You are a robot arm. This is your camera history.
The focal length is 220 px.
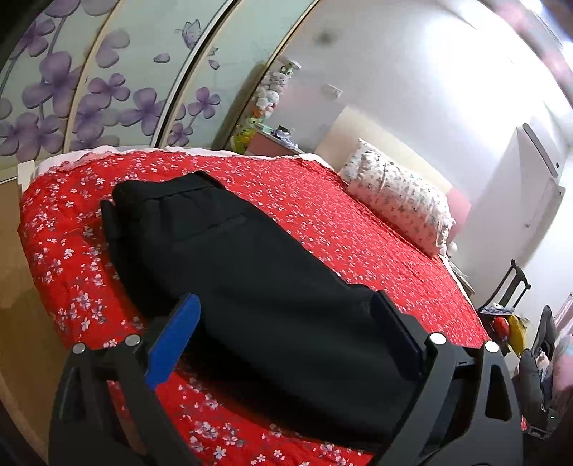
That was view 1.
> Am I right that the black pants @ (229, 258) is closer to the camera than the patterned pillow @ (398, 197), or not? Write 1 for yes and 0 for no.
1
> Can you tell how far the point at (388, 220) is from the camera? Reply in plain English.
Looks like 1152mm.
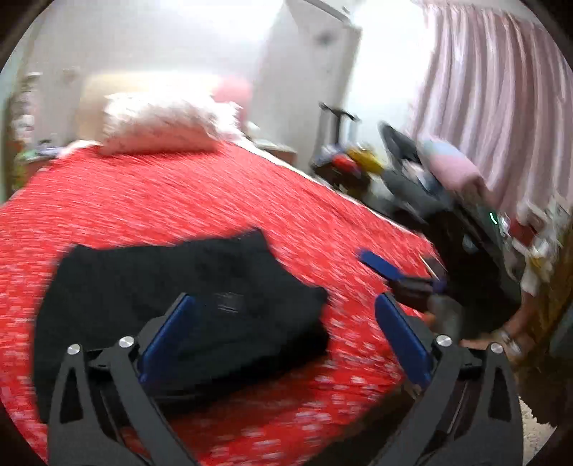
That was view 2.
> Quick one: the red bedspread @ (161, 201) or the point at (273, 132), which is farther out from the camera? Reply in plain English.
The point at (273, 132) is the more distant one.
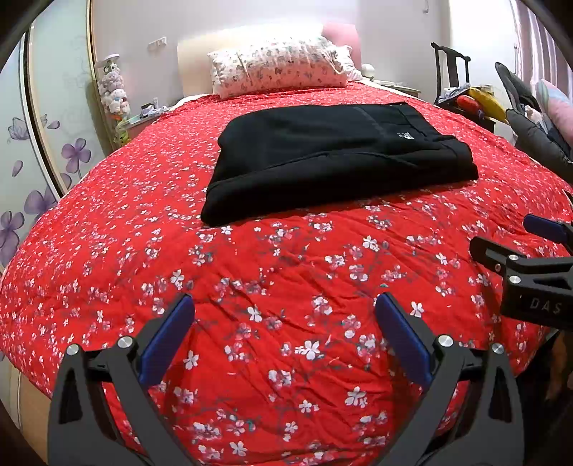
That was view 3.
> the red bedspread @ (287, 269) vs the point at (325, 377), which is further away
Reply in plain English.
The red bedspread @ (287, 269), I'd say.
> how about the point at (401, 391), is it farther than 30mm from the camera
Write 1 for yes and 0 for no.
1
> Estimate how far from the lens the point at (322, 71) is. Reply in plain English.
907mm or so.
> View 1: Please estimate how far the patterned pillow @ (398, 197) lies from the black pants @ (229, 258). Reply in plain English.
1162mm or so.
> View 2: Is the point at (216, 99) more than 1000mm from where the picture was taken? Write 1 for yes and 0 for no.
1
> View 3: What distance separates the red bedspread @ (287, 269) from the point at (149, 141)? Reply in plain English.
Somewhere around 652mm.
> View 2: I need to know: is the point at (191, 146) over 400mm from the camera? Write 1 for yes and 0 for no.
1
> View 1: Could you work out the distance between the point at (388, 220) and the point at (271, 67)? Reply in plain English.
Roughly 1740mm in a straight line.
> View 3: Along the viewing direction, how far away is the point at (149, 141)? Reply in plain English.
534mm, roughly.
